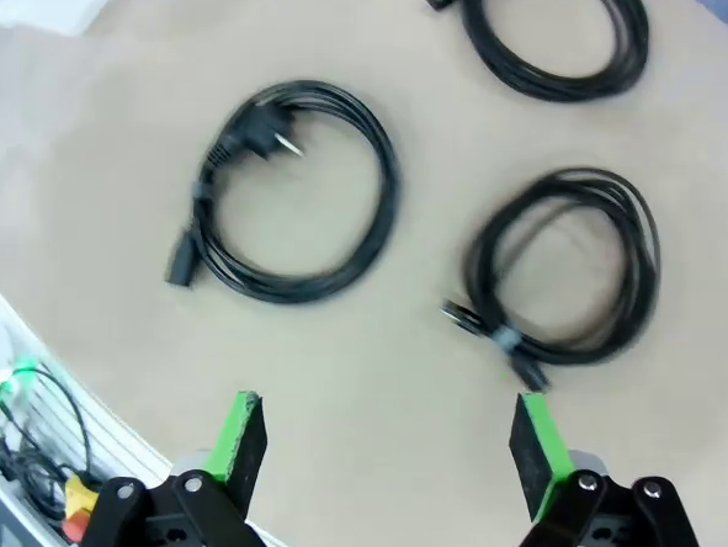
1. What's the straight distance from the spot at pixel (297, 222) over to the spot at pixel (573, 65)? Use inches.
9.3 in.
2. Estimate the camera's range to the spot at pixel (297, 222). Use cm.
31.8 cm.
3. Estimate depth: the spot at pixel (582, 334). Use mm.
287 mm.
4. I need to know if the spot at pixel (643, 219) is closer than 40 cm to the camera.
Yes.
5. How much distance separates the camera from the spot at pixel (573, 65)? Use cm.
27.9 cm.
